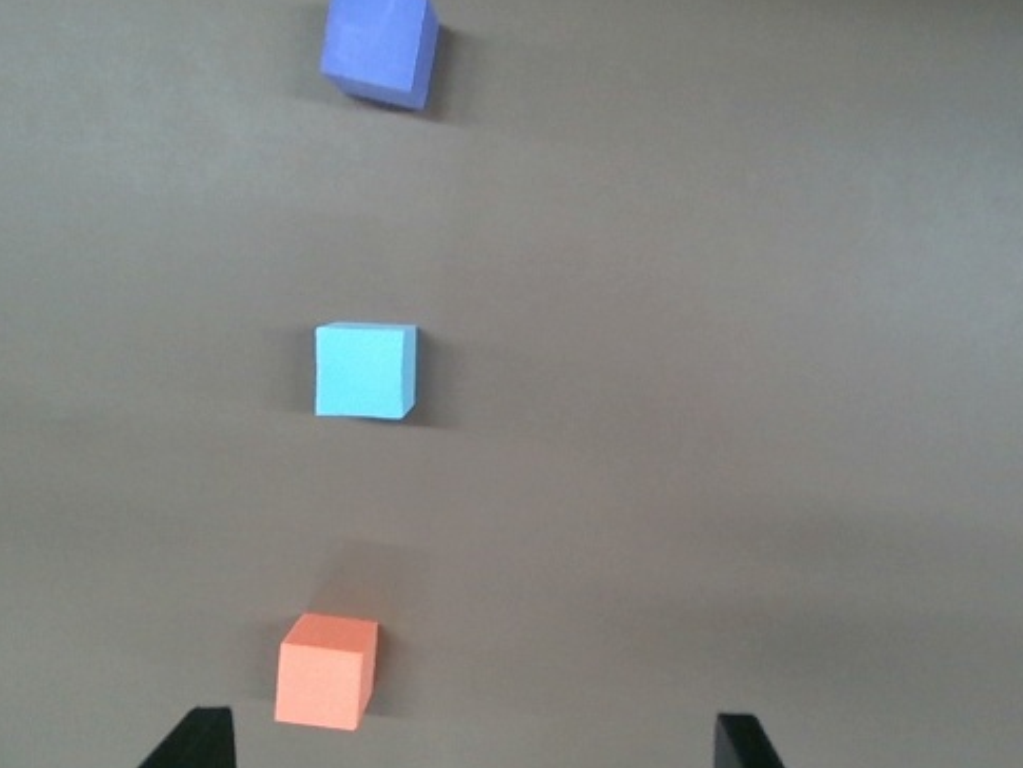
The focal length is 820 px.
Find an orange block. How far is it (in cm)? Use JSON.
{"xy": [327, 653], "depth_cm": 59.4}
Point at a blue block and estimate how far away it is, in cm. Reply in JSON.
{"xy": [378, 24], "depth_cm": 51.3}
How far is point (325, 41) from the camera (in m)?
0.514
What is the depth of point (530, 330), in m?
0.606
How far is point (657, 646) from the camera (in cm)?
65.1
